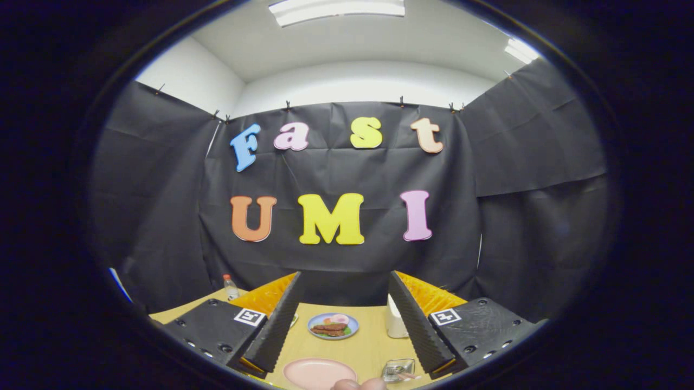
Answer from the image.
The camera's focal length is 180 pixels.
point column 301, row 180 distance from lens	0.909 meters
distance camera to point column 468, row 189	0.878 meters
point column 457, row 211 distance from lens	0.869 meters
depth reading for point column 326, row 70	1.190 meters
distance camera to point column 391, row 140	0.969 meters
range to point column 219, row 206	0.837 meters
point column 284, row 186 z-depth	0.907 meters
